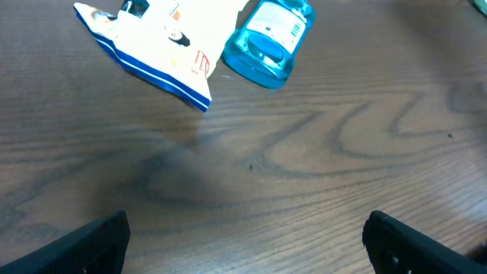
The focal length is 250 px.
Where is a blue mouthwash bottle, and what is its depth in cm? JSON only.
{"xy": [262, 45], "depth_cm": 26.0}
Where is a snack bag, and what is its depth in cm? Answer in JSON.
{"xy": [164, 36], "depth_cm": 20.5}
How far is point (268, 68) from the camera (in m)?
0.260
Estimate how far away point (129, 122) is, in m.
0.219
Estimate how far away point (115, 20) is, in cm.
19.9
